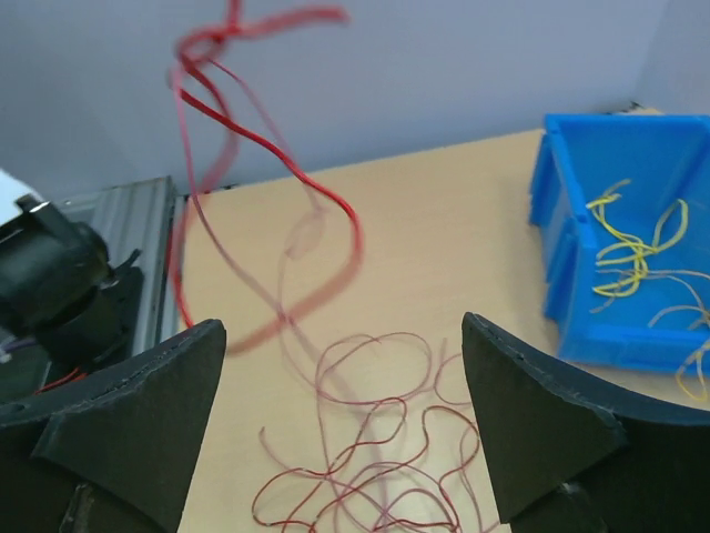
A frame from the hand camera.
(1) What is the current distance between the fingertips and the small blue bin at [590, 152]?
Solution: 40.0 centimetres.
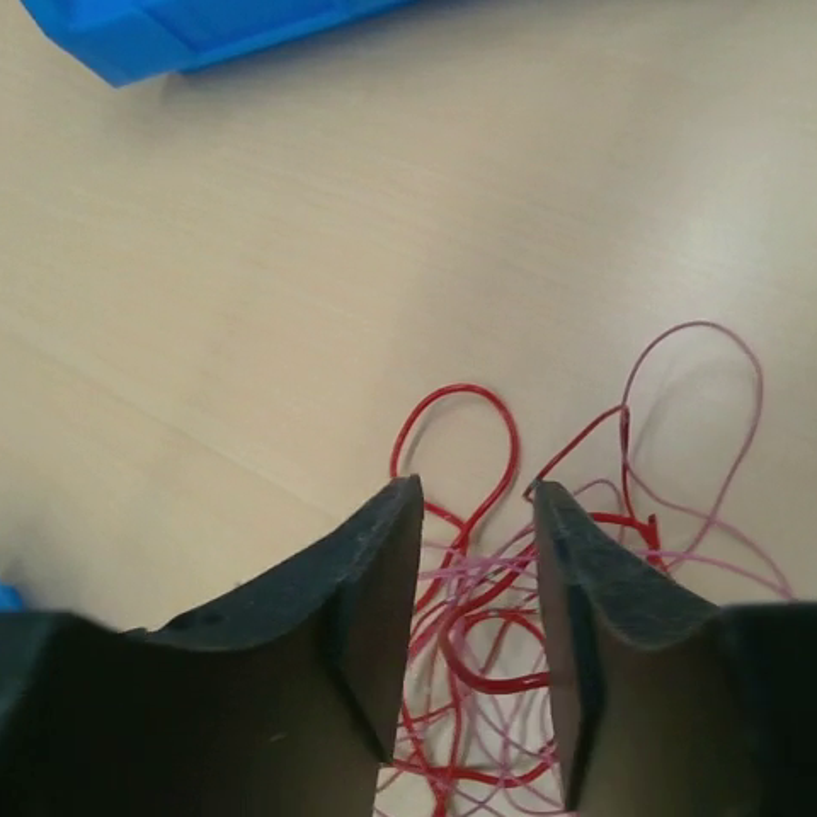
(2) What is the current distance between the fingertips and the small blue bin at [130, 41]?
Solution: 23.7 centimetres.
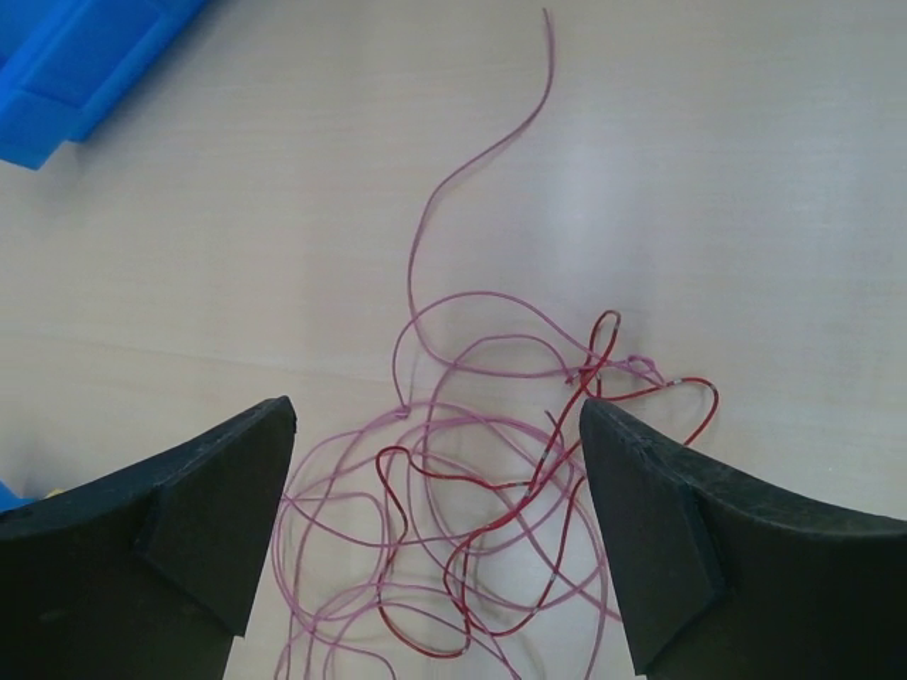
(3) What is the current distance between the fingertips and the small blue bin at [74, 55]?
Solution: 24.7 centimetres.
